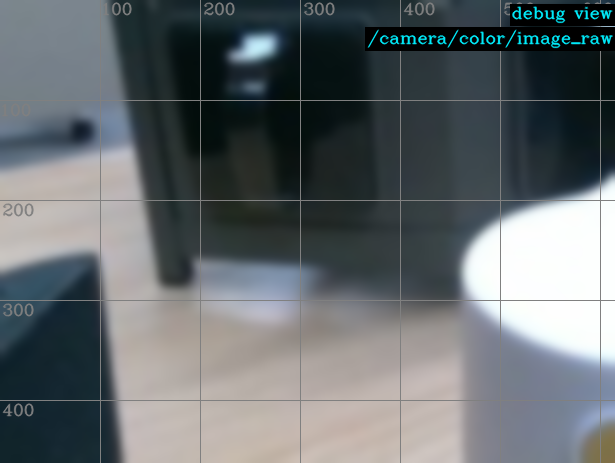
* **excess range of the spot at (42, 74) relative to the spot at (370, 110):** 1322 mm
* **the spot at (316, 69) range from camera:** 410 mm
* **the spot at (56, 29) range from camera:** 1715 mm
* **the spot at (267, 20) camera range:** 409 mm
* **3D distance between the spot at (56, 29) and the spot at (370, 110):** 1407 mm
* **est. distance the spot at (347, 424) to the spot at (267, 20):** 169 mm
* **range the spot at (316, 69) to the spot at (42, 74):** 1408 mm
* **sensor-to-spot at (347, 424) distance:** 350 mm
